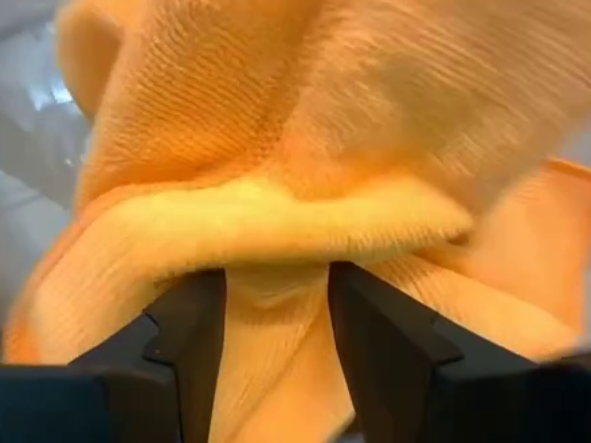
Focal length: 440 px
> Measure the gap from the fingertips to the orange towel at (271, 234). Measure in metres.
around 0.020 m
